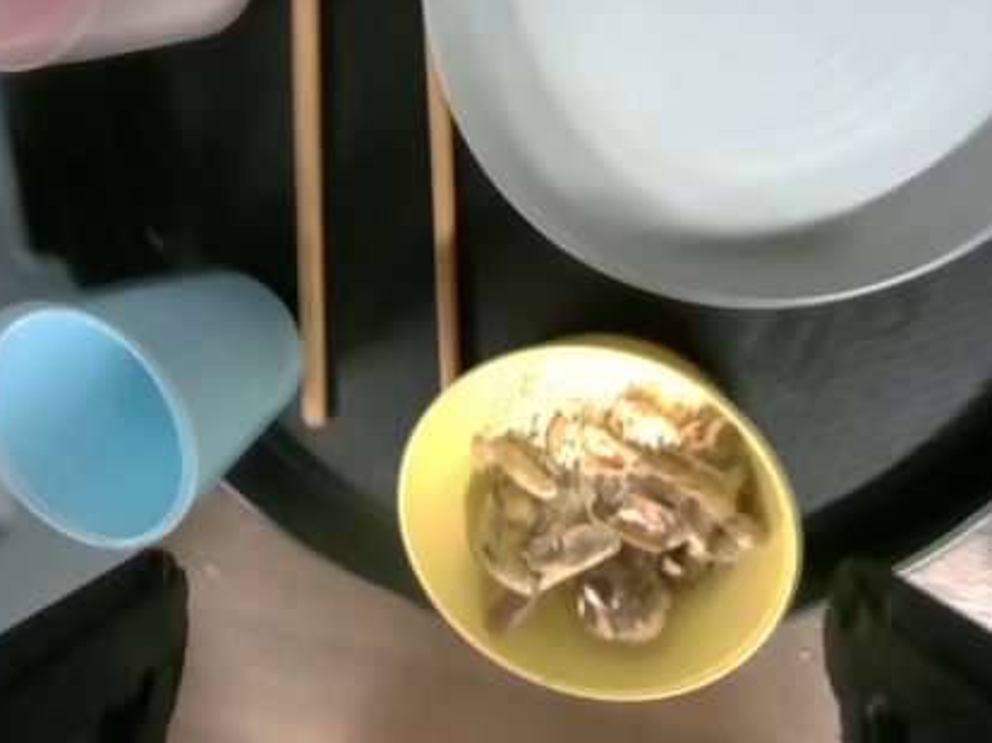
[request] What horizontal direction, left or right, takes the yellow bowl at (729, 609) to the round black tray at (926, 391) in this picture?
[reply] right
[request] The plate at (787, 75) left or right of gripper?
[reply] right
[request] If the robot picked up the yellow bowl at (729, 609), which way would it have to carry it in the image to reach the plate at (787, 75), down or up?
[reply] up
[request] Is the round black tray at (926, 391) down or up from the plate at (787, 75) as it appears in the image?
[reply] down
